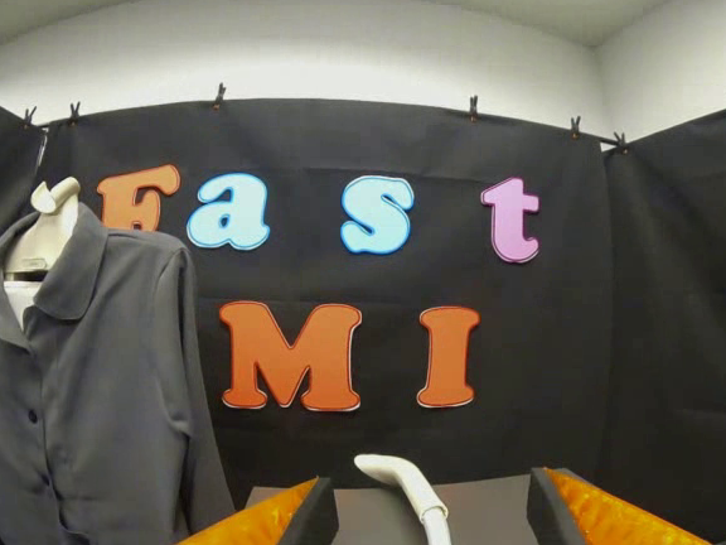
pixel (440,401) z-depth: 42.1 inches.
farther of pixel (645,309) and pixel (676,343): Pixel (645,309).
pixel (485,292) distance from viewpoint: 43.9 inches.
